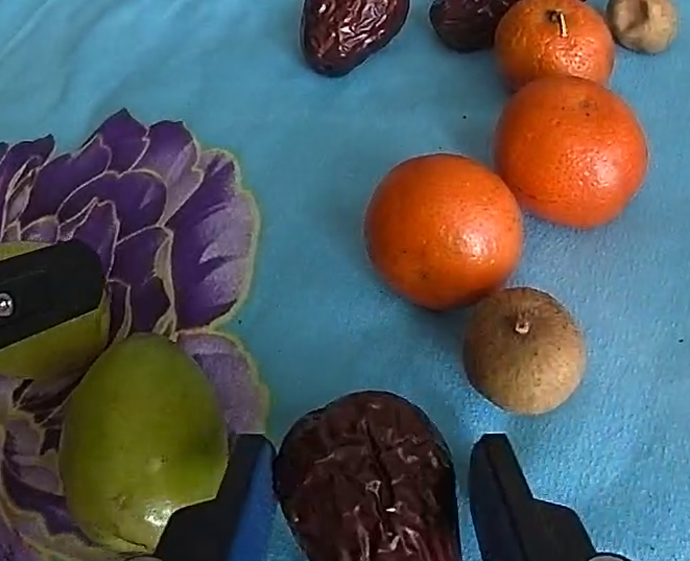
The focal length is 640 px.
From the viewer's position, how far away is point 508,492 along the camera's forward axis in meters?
0.10

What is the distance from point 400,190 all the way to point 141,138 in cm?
11.8

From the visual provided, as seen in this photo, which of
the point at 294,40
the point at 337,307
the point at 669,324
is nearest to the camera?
the point at 669,324

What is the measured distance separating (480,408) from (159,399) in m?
0.07

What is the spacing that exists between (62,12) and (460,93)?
0.23 meters

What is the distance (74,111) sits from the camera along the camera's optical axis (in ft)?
0.78

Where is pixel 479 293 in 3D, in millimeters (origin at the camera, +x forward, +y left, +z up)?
(138, -30, -3)

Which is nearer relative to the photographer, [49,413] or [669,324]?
[669,324]

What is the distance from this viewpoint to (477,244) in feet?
0.43

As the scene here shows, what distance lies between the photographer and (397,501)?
107 mm

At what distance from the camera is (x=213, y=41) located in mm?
240

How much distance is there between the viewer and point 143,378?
13.3 centimetres

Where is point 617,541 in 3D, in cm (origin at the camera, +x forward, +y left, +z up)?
(11.1, -5.4, -5.2)

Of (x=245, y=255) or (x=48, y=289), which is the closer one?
(x=48, y=289)

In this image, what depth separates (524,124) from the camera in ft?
0.47

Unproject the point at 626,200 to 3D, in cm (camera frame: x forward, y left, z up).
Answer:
(14.3, -6.8, 2.0)

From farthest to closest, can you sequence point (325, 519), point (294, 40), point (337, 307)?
point (294, 40)
point (337, 307)
point (325, 519)

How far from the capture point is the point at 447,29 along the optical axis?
199mm

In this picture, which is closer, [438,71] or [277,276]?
[277,276]

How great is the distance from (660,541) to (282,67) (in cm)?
18.9

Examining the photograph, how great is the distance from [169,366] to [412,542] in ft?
0.22

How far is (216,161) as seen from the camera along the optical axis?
0.20m

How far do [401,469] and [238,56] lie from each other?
6.91 inches
